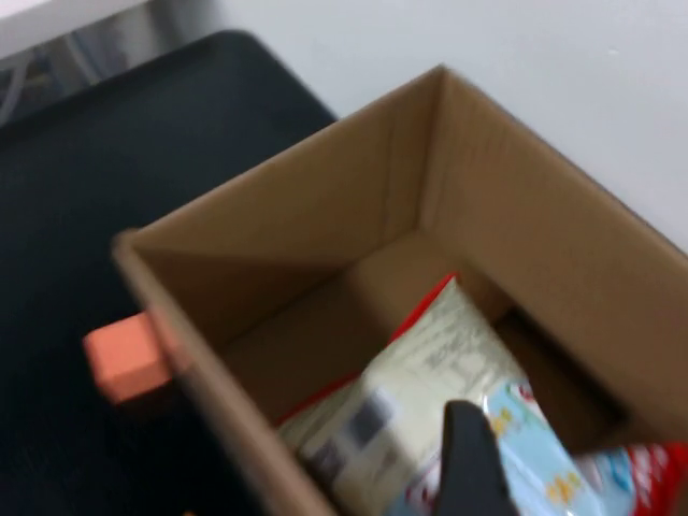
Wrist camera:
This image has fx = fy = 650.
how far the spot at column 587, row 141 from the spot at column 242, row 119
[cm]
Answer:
Approximately 30.5 centimeters.
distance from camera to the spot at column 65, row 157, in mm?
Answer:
Approximately 536 millimeters.
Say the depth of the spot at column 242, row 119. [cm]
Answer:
Approximately 56.7 centimeters.
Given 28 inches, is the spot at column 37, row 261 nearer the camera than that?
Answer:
Yes.
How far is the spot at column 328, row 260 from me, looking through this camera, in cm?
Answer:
Approximately 47.8 centimeters.
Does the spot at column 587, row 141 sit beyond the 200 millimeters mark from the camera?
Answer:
Yes.
